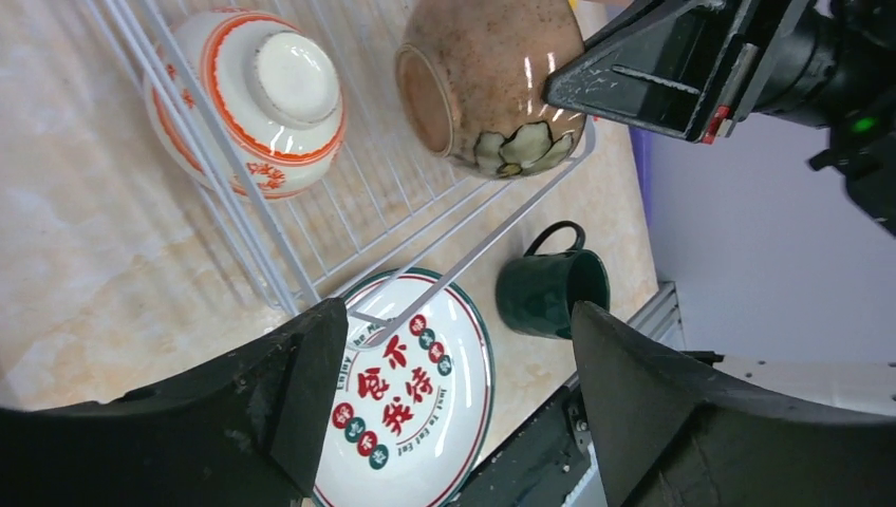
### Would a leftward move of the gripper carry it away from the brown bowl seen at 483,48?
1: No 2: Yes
2

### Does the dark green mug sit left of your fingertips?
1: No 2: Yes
1

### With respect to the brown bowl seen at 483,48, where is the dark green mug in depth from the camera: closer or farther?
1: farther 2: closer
1

